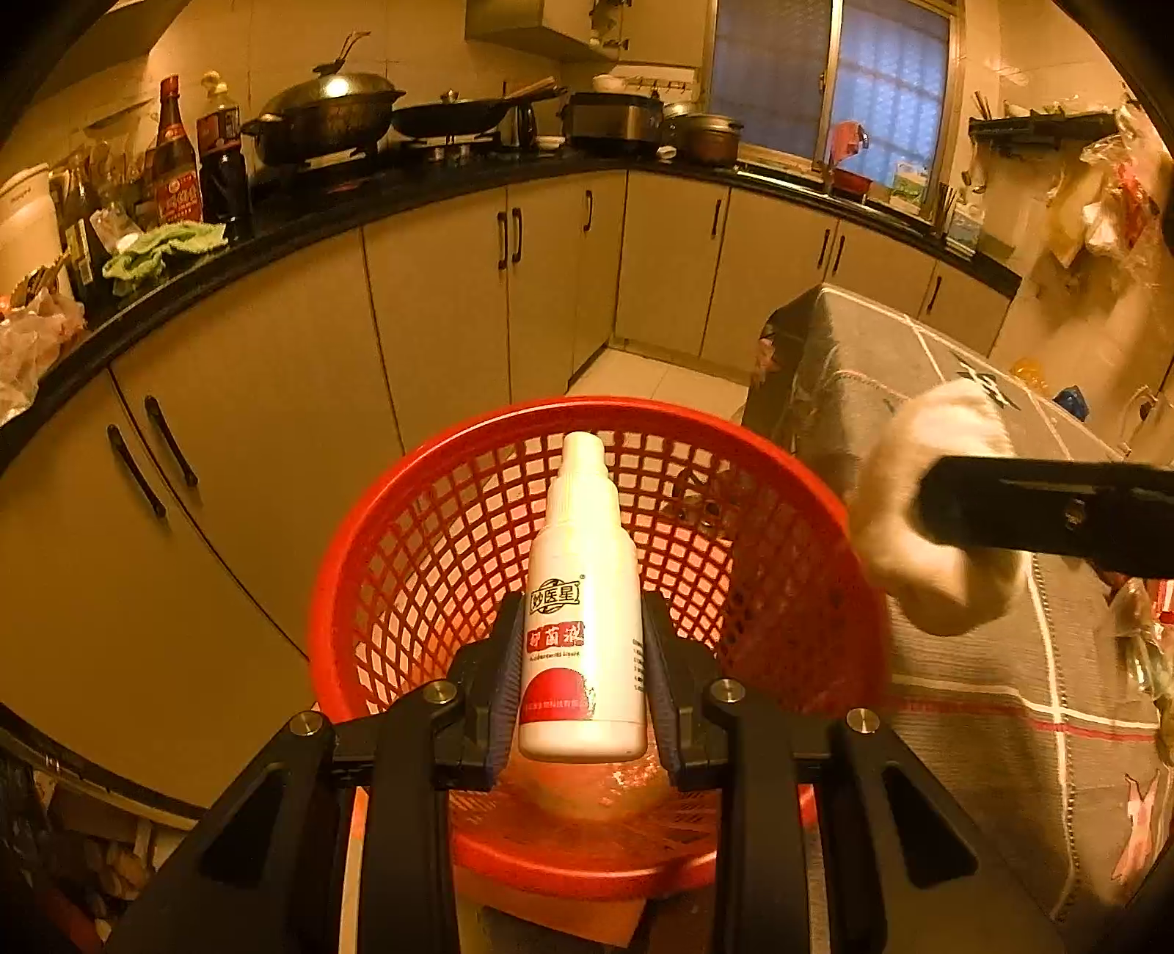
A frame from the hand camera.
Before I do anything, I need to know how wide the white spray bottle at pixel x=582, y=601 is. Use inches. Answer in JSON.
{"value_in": 1.1}
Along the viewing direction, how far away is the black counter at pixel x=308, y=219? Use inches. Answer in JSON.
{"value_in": 15.8}
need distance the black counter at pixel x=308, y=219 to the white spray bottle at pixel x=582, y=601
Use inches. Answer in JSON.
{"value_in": 22.5}
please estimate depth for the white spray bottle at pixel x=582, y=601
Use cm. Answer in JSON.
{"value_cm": 10.1}
